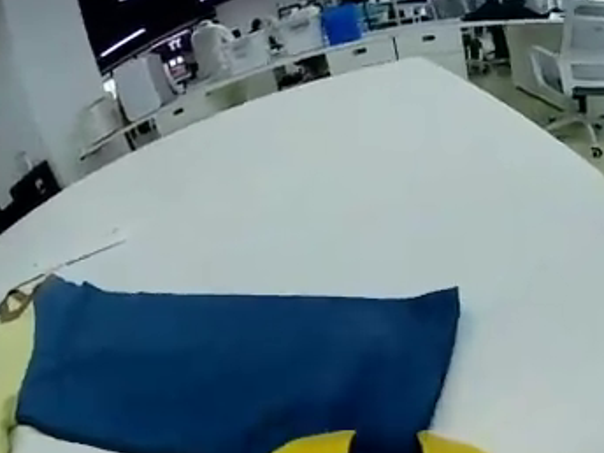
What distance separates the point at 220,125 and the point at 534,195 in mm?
670

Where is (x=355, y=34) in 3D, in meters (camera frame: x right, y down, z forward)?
(0.275, -1.193, 2.052)

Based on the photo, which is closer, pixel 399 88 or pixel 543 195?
pixel 543 195

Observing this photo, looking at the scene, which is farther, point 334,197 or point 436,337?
point 334,197

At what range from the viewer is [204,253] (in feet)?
0.909

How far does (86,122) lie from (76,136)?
0.367 m

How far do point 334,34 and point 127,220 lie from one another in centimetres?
206.1

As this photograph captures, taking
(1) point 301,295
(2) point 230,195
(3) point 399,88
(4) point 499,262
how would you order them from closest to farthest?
(4) point 499,262
(1) point 301,295
(2) point 230,195
(3) point 399,88

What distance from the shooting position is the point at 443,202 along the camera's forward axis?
0.223 m

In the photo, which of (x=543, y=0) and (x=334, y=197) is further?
(x=543, y=0)

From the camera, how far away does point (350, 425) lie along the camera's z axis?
0.393 ft

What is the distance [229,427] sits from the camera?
0.450 ft

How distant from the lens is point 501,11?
71.17 inches

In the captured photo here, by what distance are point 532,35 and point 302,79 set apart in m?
3.283

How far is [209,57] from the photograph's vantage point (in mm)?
4087

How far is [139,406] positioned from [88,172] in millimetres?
3073

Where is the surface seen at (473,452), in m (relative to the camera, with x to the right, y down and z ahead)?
(0.044, 0.061, 0.078)

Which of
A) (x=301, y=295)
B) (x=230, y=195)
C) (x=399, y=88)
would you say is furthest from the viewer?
(x=399, y=88)

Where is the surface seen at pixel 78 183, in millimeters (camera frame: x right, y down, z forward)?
(-708, -147, 1003)

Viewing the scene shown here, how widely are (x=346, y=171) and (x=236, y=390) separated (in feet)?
0.698

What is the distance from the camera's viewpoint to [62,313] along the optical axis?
0.284 metres

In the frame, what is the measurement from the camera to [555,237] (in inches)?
6.31

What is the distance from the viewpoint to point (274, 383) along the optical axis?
150 mm
